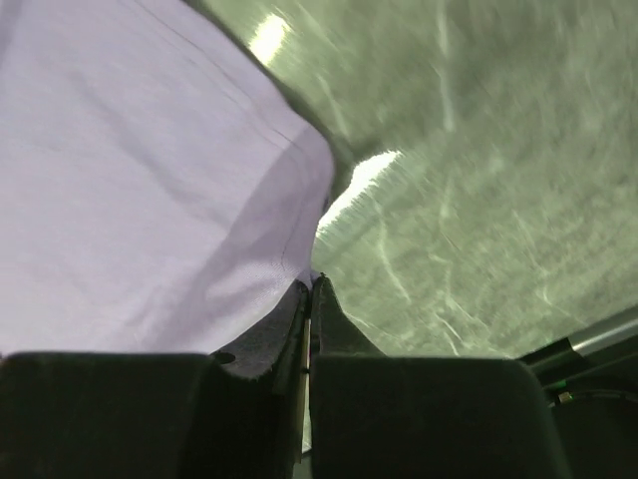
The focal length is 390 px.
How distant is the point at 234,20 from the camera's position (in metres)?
0.15

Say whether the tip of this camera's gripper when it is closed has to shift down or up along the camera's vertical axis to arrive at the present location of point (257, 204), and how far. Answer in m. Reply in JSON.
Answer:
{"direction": "up", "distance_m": 0.036}

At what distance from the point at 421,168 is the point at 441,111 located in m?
0.03

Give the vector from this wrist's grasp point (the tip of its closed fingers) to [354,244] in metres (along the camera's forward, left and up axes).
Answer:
(0.058, -0.020, 0.015)

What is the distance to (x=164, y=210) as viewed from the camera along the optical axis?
0.21 meters

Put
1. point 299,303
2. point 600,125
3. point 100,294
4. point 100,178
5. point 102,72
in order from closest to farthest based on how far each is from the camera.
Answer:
point 299,303, point 600,125, point 102,72, point 100,178, point 100,294

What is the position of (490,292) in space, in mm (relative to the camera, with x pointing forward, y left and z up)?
(211, -88, -30)

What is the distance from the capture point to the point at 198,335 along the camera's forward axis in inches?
11.02

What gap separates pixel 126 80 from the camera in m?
0.17

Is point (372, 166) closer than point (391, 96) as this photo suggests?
No

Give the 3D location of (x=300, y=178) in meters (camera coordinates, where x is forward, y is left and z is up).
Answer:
(0.187, 0.013, 0.028)

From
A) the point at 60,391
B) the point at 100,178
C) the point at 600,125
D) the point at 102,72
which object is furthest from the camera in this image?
the point at 100,178

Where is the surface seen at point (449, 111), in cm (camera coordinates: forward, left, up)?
(15.7, -4.9, 5.1)

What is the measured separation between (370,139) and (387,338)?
0.438 feet

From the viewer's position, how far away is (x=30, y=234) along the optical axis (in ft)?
0.81

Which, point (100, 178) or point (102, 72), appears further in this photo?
point (100, 178)

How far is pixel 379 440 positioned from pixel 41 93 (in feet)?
0.74

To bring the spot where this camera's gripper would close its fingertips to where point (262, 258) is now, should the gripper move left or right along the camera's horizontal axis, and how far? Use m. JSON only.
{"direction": "left", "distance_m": 0.031}

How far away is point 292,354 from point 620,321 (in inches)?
8.19

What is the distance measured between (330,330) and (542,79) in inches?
4.90

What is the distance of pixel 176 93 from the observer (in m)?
0.17

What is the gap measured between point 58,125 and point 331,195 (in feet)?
0.46

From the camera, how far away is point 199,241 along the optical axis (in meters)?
0.23

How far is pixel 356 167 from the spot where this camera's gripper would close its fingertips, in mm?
62

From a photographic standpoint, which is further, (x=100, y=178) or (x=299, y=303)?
(x=100, y=178)

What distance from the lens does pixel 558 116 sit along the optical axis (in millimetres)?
151

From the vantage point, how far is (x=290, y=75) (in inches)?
6.29
